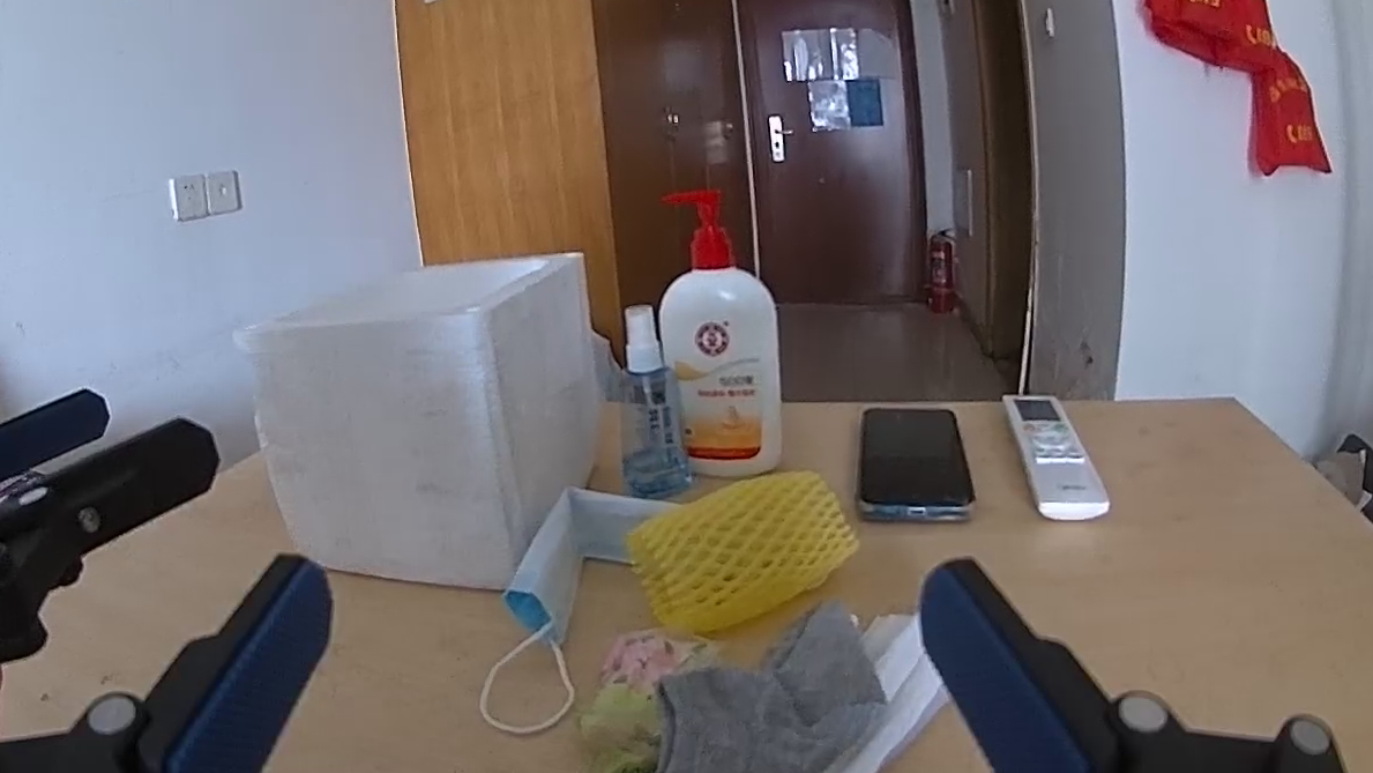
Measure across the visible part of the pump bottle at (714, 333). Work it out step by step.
True span ≈ 8.0 cm
Edges: (660, 341), (777, 325)
Span in pixels = √((777 − 660)² + (341 − 325)²) = 118 px
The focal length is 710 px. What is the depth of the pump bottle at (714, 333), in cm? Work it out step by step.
Depth = focal length × true span / span in pixels = 710 × 8.0 / 118 = 48.1 cm
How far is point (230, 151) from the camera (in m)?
1.280
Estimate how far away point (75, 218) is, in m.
0.936
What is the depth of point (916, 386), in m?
2.709
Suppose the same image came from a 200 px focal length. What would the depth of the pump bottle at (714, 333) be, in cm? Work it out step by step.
Depth = focal length × true span / span in pixels = 200 × 8.0 / 118 = 13.6 cm
